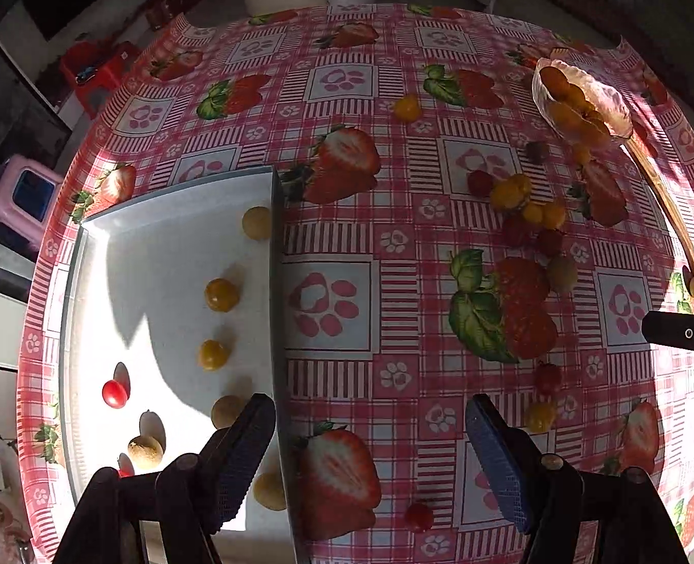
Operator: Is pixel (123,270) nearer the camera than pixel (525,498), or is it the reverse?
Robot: Closer: pixel (525,498)
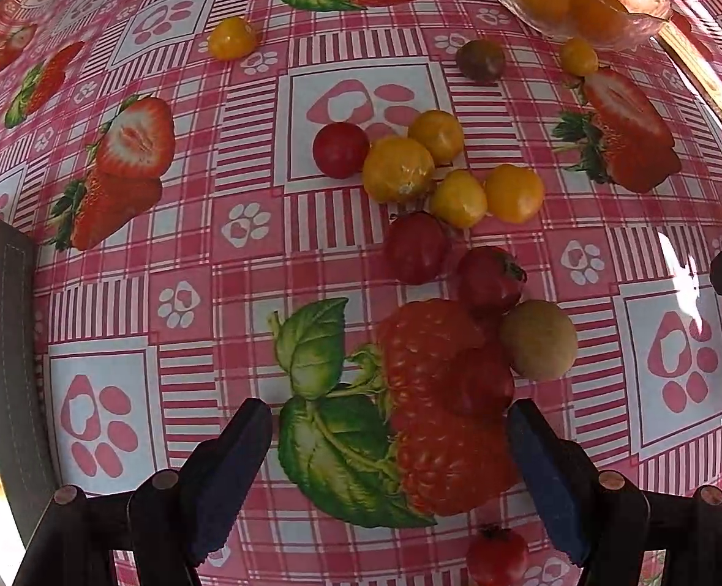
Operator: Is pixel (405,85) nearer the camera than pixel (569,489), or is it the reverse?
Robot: Closer: pixel (569,489)
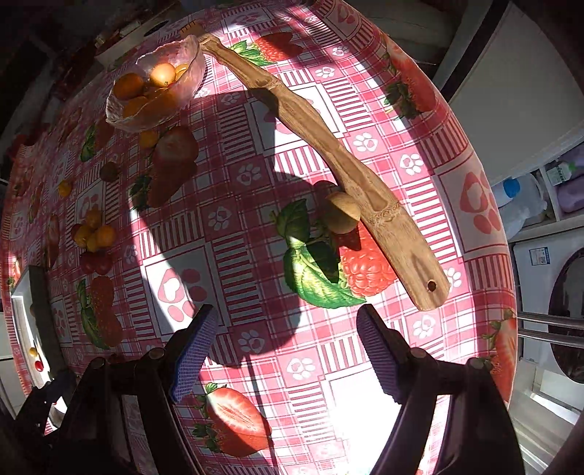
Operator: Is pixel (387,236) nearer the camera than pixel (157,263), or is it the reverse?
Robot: Closer: pixel (387,236)
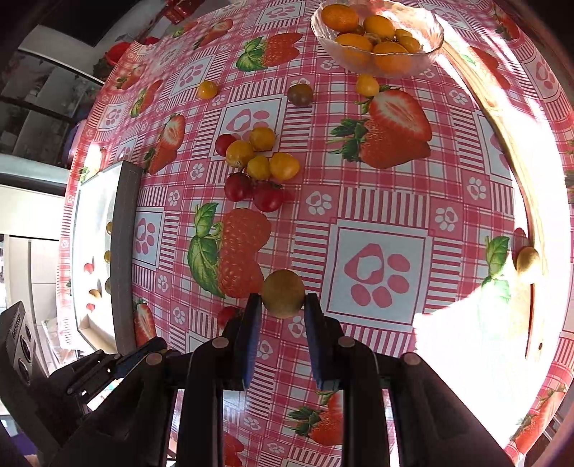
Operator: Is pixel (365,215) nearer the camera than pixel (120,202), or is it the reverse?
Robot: Closer: pixel (365,215)
